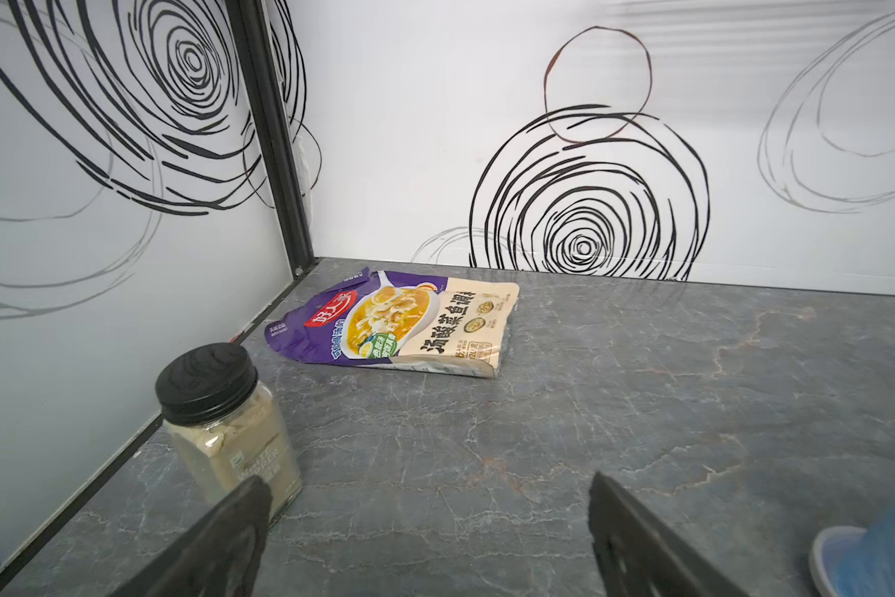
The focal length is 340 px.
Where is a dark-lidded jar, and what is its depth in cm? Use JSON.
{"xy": [223, 424], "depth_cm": 16.9}
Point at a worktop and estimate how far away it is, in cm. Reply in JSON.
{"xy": [580, 407], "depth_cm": 28.3}
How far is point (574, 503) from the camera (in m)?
0.221
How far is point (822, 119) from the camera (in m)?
0.387
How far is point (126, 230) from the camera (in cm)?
31.1
